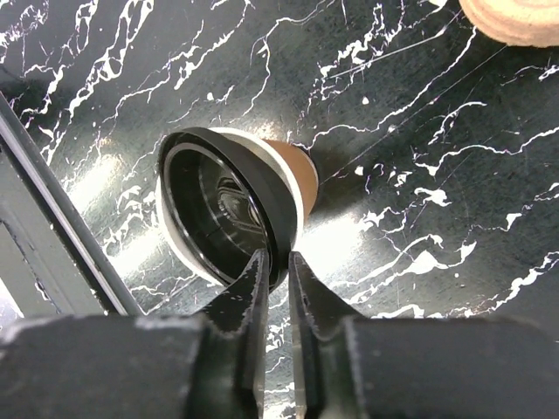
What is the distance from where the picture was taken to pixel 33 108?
0.36m

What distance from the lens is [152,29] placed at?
11.47 inches

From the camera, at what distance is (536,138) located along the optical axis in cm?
20.8

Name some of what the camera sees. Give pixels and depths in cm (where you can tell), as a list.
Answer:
- lid (229,205): 18.6 cm
- cup (297,170)

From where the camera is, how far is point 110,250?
349mm

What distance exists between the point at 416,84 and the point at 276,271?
0.16 metres

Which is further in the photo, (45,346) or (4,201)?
(4,201)

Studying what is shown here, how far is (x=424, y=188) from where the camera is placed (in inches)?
9.27

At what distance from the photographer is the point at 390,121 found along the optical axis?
0.775 feet

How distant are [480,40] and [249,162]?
0.567 feet

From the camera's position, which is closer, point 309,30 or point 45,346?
point 45,346

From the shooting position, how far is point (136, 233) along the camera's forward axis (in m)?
0.33

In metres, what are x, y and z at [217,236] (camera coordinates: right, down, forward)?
(-0.037, 0.013, 0.193)

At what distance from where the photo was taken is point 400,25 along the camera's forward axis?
0.737 feet

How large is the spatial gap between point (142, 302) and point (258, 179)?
25.9 cm

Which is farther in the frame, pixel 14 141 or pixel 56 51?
pixel 14 141

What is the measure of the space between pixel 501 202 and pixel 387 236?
76 mm

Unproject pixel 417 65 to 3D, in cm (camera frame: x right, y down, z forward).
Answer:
(8.9, -9.8, 22.5)
